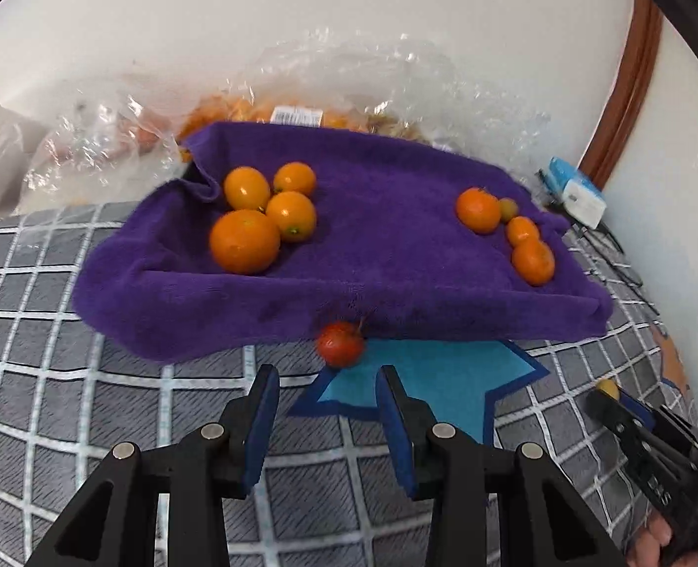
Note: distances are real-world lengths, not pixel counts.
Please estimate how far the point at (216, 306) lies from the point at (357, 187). 18.1 centimeters
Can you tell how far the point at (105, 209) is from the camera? 17.5 centimeters
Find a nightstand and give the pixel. no nightstand in view
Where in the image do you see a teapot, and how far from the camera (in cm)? not in the image
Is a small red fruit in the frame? yes
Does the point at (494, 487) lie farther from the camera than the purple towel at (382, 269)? no
